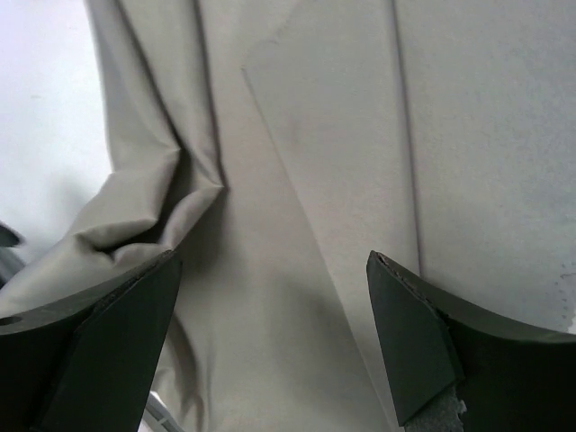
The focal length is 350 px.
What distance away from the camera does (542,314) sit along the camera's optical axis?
0.168m

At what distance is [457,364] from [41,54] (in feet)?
1.729

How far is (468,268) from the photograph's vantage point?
18.5cm

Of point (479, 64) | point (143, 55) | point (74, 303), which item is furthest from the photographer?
point (143, 55)

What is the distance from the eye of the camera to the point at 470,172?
0.599 ft

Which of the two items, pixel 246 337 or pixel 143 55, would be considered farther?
pixel 143 55

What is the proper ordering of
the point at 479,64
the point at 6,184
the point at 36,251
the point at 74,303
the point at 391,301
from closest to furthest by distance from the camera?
the point at 74,303 → the point at 391,301 → the point at 479,64 → the point at 36,251 → the point at 6,184

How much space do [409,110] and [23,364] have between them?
19.9 centimetres

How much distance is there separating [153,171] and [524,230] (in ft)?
0.788

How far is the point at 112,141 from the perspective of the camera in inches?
12.44

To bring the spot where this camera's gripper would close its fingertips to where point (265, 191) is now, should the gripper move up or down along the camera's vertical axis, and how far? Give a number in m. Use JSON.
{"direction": "up", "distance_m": 0.038}

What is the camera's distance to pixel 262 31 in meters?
0.248

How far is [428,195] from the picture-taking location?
19.4 centimetres

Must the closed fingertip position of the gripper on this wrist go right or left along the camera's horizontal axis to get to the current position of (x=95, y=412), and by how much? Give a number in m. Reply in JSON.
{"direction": "left", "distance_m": 0.041}

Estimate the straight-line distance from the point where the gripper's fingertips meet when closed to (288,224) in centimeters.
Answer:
9.4

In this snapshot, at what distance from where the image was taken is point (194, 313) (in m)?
0.293

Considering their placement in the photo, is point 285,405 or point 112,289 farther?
point 285,405

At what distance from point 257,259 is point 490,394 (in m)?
0.203

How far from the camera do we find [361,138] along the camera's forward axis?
0.213 meters

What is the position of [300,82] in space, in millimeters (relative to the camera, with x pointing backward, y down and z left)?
(-233, -92, -8)

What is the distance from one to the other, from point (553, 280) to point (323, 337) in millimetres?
131

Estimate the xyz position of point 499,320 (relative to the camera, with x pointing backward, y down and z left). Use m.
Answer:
(-0.080, 0.023, -0.048)

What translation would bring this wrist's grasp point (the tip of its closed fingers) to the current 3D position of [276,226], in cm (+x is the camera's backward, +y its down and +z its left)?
(-9.8, -1.3, 0.2)

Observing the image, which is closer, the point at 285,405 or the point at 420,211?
the point at 420,211

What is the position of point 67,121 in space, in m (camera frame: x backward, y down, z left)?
(-0.389, -0.111, 0.246)

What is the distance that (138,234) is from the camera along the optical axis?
0.787ft

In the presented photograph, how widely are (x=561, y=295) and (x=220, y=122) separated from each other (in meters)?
0.238
